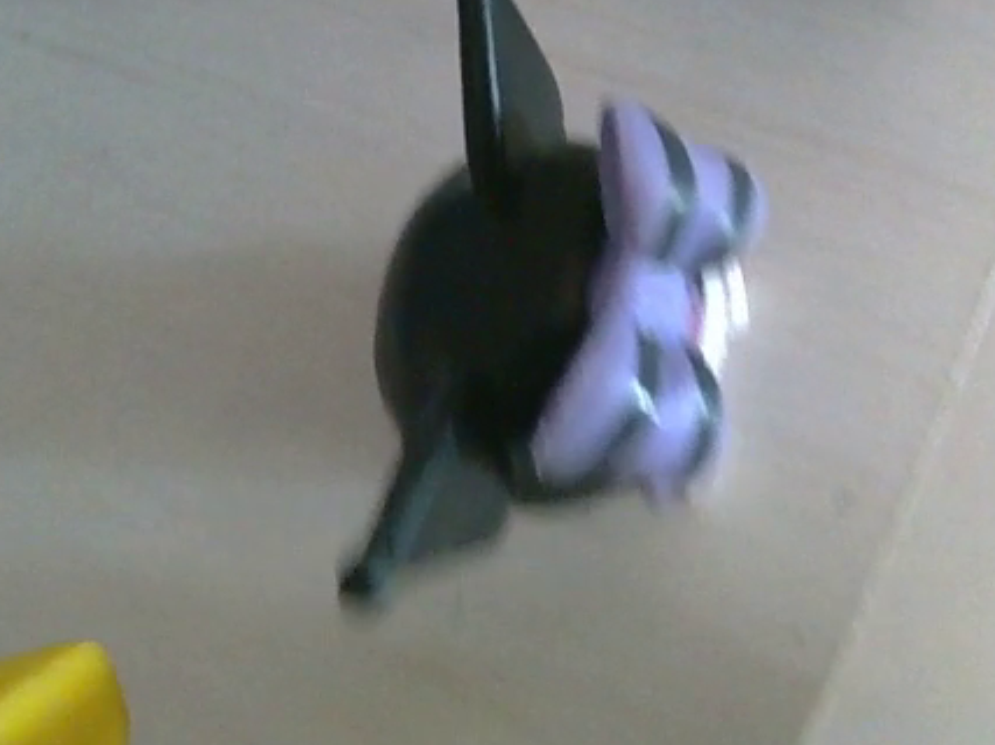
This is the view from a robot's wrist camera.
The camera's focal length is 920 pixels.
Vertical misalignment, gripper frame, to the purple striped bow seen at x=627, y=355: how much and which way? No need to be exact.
4 cm up
